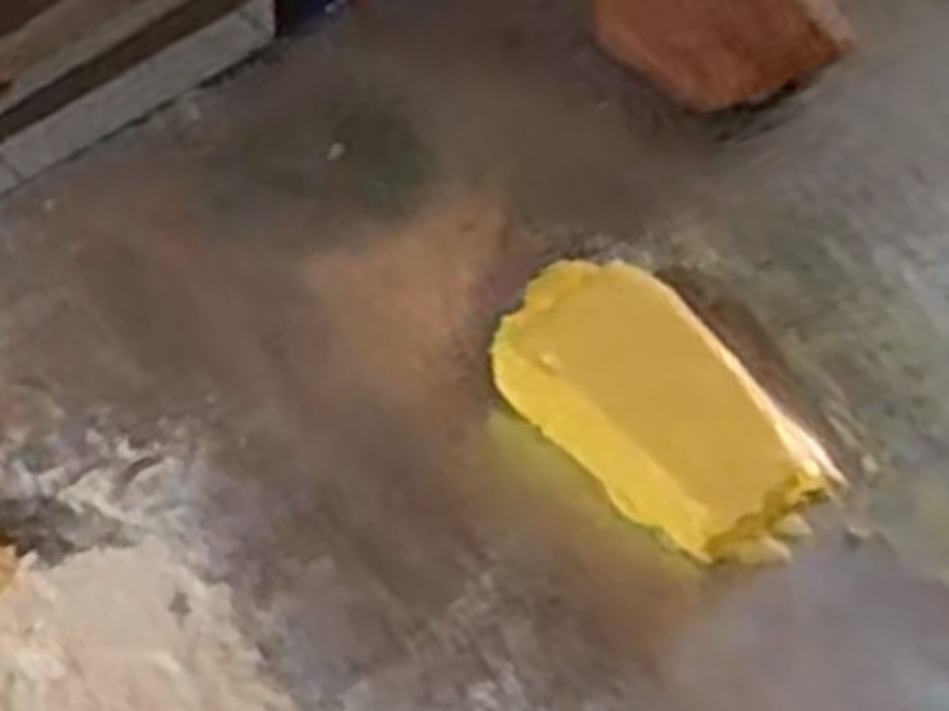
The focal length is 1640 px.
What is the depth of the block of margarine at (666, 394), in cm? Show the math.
Edges: (527, 284), (778, 536)
Real span ≈ 15.4 cm
Span in the image = sqrt((778 - 527)^2 + (536 - 284)^2) = 356 px
Distance = focal length * real span / span in the image = 1640 * 15.4 / 356 = 70.9 cm
